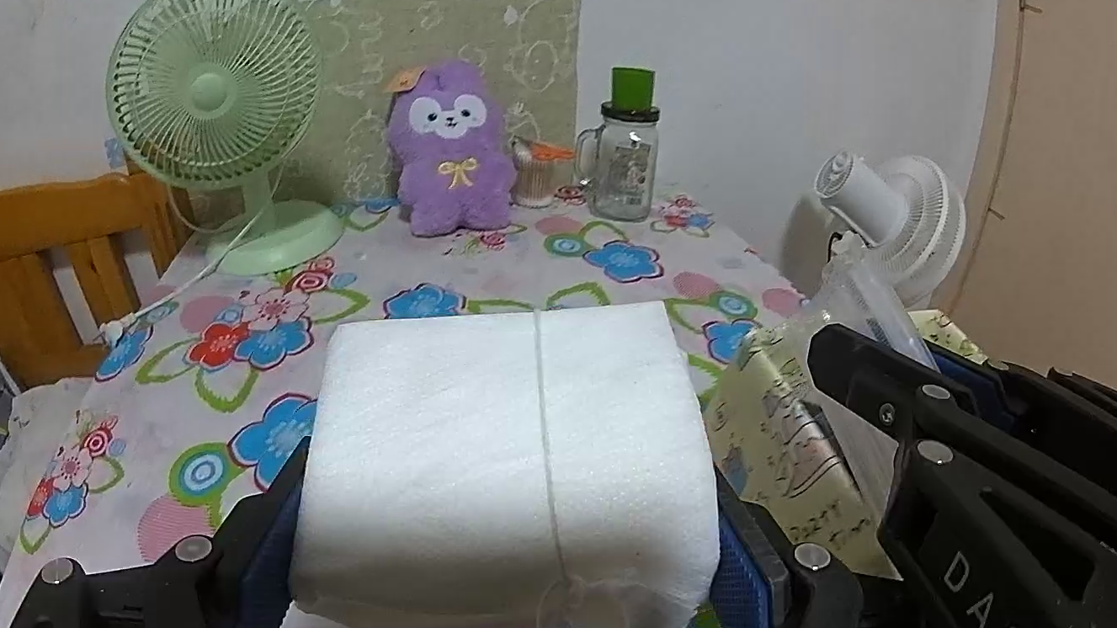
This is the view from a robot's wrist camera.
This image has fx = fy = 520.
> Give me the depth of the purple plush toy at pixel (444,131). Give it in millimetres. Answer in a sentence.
The depth of the purple plush toy at pixel (444,131) is 571 mm.
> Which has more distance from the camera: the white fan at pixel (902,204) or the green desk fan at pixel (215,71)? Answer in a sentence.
Of the green desk fan at pixel (215,71) and the white fan at pixel (902,204), the more remote from the camera is the white fan.
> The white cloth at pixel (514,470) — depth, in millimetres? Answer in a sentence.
The camera is separated from the white cloth at pixel (514,470) by 89 mm.
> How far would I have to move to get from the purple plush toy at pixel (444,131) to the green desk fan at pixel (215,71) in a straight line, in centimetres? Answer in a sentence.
The Euclidean distance from the purple plush toy at pixel (444,131) to the green desk fan at pixel (215,71) measures 27.3 cm.
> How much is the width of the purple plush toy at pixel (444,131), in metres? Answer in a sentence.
The real width of the purple plush toy at pixel (444,131) is roughly 0.125 m.
